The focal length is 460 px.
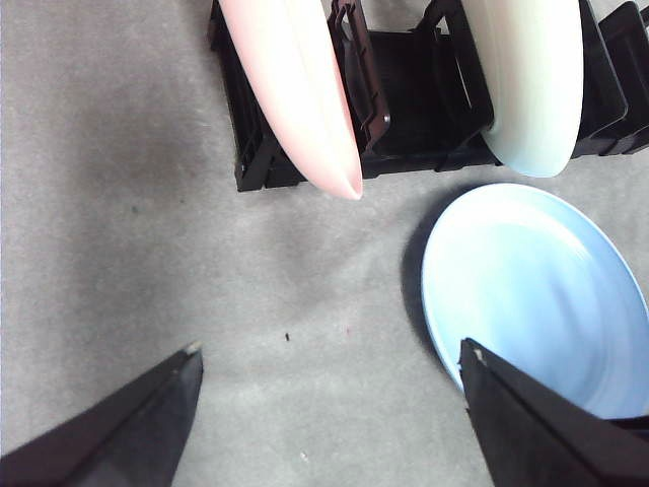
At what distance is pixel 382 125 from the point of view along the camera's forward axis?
284 millimetres

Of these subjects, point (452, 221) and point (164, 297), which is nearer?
point (164, 297)

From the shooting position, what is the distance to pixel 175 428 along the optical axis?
106 millimetres

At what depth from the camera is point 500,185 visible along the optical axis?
0.36 m

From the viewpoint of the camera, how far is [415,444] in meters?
0.31

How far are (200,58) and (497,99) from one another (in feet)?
0.66

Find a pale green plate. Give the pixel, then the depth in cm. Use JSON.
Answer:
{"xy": [532, 82], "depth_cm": 23.5}

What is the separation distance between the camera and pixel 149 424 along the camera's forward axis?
9.4cm

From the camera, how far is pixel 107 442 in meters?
0.08

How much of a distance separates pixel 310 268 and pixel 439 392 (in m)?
0.13

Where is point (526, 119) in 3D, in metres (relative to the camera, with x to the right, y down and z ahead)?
(0.106, -0.068, 0.252)

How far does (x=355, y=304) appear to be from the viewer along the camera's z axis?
0.32 metres

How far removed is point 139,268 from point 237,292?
60 millimetres

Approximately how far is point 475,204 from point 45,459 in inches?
13.44

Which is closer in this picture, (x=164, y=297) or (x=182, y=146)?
(x=164, y=297)

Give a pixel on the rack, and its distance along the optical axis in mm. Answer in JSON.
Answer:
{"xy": [406, 101], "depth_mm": 362}

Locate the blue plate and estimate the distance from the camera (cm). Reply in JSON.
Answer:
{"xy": [537, 294], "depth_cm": 37.4}

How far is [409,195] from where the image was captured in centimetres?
35.6

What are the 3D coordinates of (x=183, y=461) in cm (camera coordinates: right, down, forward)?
(-8.3, 12.2, 25.9)

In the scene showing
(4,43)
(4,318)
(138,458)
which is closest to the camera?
(138,458)
